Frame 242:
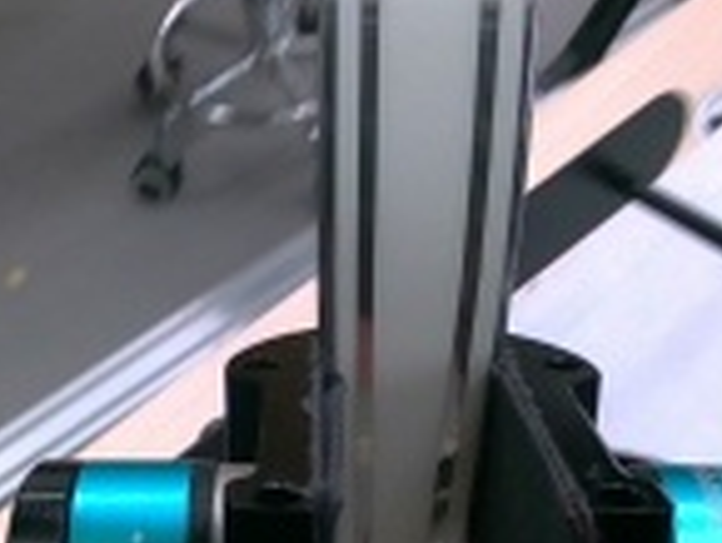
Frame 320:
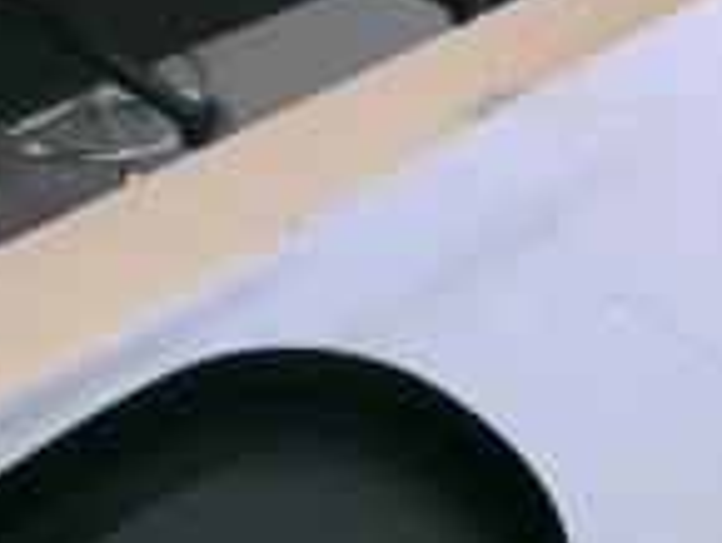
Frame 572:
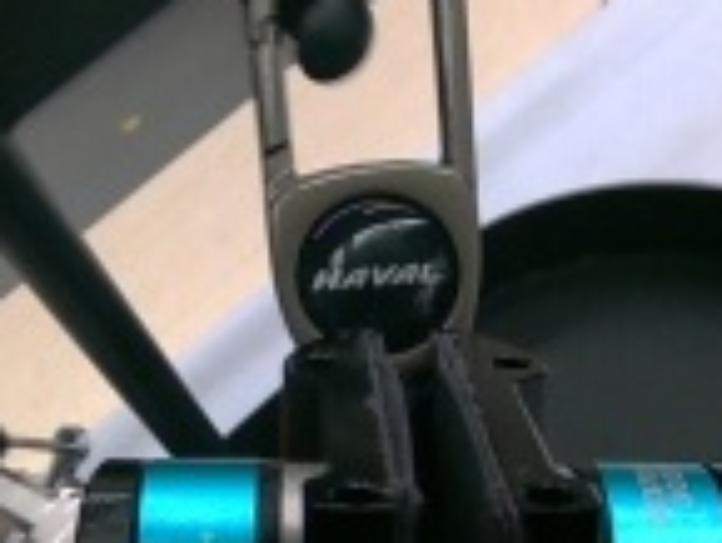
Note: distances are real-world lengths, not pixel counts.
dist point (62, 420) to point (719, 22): 9.4 in
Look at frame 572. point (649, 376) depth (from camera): 11.1 in
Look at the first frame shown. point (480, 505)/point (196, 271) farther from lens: point (196, 271)
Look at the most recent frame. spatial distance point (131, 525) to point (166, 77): 53.4 in
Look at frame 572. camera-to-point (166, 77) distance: 54.9 in
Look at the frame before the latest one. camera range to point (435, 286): 17.2 in
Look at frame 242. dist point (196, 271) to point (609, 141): 46.3 in
